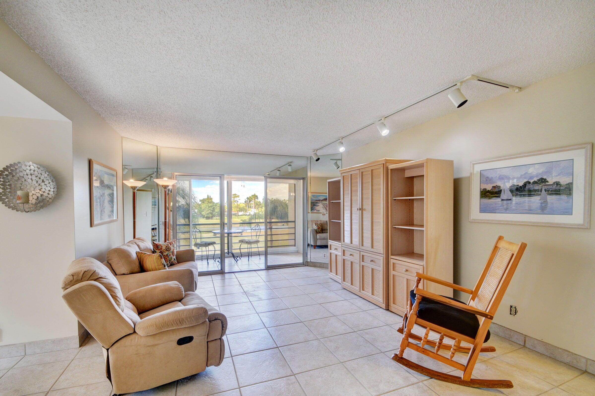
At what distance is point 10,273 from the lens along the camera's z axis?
8.31ft

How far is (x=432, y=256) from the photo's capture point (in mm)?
3131

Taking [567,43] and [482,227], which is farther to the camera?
[482,227]

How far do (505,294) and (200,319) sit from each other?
3.08 meters

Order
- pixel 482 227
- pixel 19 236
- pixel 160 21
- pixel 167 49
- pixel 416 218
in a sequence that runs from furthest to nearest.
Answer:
1. pixel 416 218
2. pixel 482 227
3. pixel 19 236
4. pixel 167 49
5. pixel 160 21

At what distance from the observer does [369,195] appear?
4.01 metres

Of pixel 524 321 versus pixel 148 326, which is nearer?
pixel 148 326

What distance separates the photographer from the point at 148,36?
6.13 ft

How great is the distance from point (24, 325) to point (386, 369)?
3430 millimetres

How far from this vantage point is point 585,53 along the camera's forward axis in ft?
6.93

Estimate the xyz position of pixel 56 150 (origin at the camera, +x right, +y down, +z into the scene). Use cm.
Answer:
(-240, -48, 266)

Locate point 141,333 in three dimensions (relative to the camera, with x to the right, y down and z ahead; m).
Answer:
(-1.11, 0.96, 1.90)

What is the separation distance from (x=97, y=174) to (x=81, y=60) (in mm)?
1495

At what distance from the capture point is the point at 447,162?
325 centimetres

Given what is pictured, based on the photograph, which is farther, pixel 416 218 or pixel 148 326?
pixel 416 218

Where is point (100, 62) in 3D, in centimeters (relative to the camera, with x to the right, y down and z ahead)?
(-161, -111, 219)

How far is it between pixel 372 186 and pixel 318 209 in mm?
3388

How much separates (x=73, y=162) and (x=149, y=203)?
2.68m

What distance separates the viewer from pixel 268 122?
3840 millimetres

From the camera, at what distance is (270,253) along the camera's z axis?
21.9ft

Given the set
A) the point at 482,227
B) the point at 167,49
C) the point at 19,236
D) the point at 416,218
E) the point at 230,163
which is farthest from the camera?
the point at 230,163

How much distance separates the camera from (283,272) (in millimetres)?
5809

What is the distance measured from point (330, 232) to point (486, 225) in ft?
9.74
